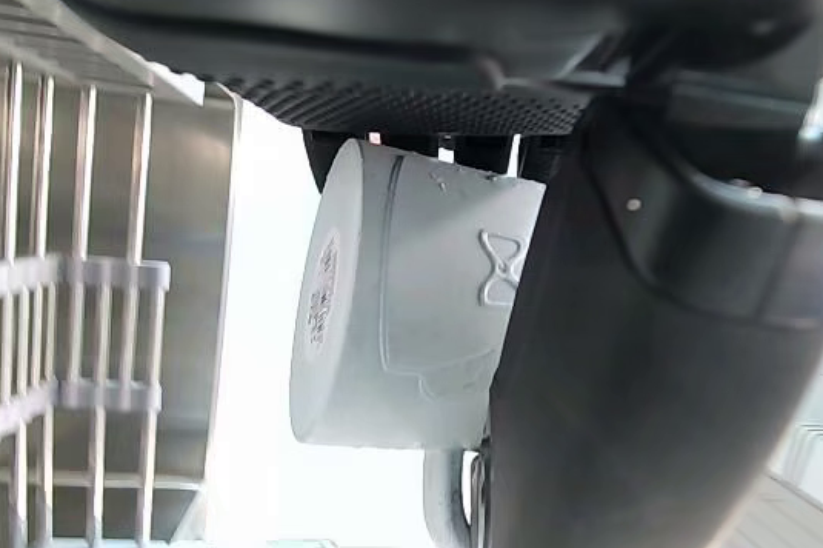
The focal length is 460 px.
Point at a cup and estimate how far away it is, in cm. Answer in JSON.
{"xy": [394, 291], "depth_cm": 8.2}
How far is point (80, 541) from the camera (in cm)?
31.3
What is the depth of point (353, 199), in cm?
8.8
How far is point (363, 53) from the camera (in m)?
0.047
